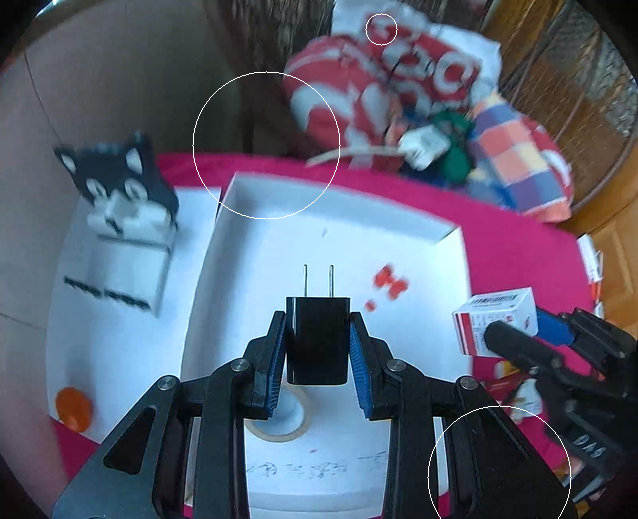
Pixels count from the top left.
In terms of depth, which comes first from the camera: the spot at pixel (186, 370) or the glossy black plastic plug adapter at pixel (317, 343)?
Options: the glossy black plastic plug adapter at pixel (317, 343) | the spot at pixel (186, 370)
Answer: the glossy black plastic plug adapter at pixel (317, 343)
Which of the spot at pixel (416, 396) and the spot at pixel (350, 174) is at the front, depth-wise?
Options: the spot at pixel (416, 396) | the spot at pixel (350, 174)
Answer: the spot at pixel (416, 396)
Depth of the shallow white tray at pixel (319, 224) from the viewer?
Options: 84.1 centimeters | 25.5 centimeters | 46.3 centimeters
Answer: 25.5 centimeters
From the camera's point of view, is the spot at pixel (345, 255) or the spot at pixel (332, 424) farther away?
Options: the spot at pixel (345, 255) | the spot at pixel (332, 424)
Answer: the spot at pixel (345, 255)
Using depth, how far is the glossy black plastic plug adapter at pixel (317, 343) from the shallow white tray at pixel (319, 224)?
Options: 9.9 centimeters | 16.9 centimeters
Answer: 16.9 centimeters
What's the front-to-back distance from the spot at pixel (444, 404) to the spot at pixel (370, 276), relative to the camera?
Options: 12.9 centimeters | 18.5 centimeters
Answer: 18.5 centimeters
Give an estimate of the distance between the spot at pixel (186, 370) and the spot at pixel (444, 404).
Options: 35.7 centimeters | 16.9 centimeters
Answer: 16.9 centimeters
